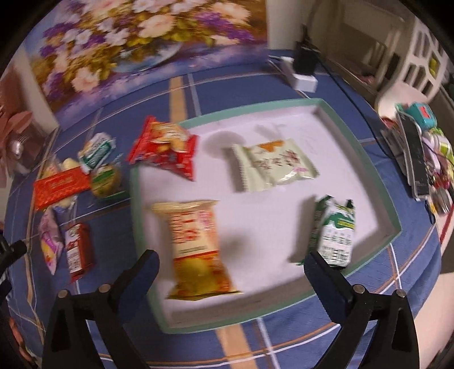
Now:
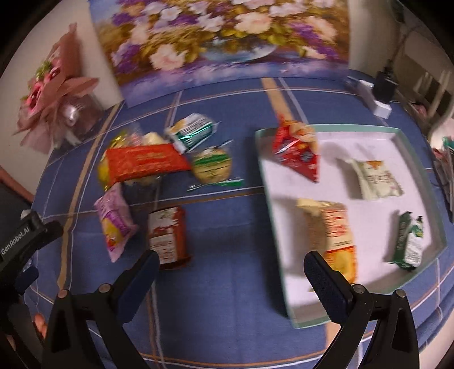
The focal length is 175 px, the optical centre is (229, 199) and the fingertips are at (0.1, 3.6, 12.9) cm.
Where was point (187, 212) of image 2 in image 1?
[92, 226]
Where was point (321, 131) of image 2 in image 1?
[205, 123]
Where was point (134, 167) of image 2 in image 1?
[49, 195]
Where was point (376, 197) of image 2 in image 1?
[270, 185]
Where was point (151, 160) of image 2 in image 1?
[62, 186]
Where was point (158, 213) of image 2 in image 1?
[70, 231]
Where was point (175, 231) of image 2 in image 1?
[79, 244]
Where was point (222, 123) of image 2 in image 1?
[121, 137]
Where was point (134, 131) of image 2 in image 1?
[53, 161]
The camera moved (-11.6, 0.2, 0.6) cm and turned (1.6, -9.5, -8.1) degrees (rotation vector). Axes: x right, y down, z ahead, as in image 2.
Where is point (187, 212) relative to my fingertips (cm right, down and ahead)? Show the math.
Same point in image 1: (92, 226)
Lens distortion: too large to triangulate
Estimated depth: about 21.6 cm
Right of the camera = (x - centre x) * depth / focal length = (187 - 229) * 21.6 / 175 = -5.2 cm
Down from the camera = (y - centre y) * depth / focal length = (212 - 199) * 21.6 / 175 = 1.6 cm
Offset = (right, down, depth) - fingertips = (-5.2, 1.6, 21.6) - (0.1, 3.6, 12.9) = (-5.3, -2.0, 8.7) cm
Between the fingers? no
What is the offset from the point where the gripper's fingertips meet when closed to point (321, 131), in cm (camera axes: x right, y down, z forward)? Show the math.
Same point in image 1: (205, 123)
Lens distortion: too large to triangulate
Estimated depth: about 21.5 cm
Right of the camera: about 13.4 cm
Down from the camera: about -10.0 cm
Offset = (right, down, depth) - fingertips = (13.4, -10.0, 21.5) - (0.1, 3.6, 12.9) = (13.3, -13.6, 8.6) cm
Between the fingers? no
